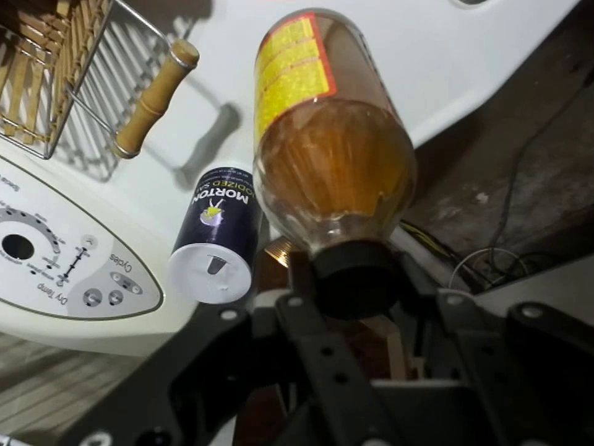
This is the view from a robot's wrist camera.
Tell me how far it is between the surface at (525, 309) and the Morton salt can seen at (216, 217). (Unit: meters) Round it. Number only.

0.35

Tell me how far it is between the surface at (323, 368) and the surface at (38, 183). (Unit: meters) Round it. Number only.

0.50

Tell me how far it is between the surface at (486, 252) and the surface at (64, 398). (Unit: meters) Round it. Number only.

1.40

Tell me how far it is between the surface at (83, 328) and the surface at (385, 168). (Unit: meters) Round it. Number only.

0.50

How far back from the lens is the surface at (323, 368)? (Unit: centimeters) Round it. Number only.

9

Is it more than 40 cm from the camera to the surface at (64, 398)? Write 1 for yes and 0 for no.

1

